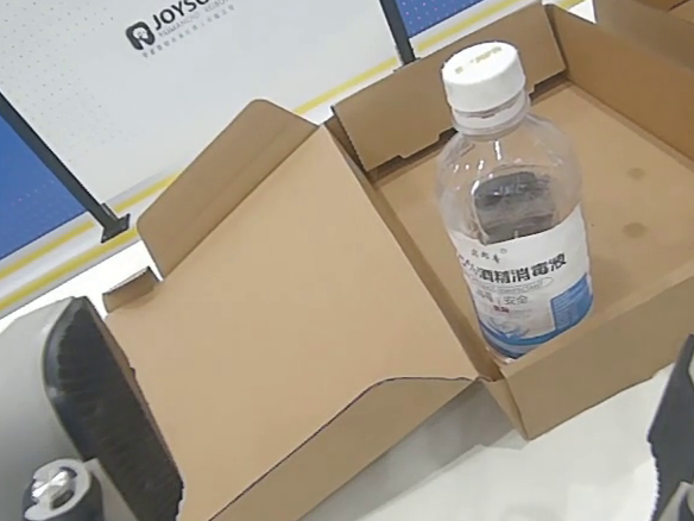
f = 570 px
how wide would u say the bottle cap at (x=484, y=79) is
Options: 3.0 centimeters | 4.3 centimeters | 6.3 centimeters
3.0 centimeters

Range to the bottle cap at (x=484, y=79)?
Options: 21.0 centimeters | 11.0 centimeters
21.0 centimeters

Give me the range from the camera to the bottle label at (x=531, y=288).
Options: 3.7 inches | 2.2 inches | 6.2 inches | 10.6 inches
10.6 inches

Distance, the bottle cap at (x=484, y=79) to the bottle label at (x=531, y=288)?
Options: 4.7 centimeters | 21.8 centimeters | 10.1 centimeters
10.1 centimeters

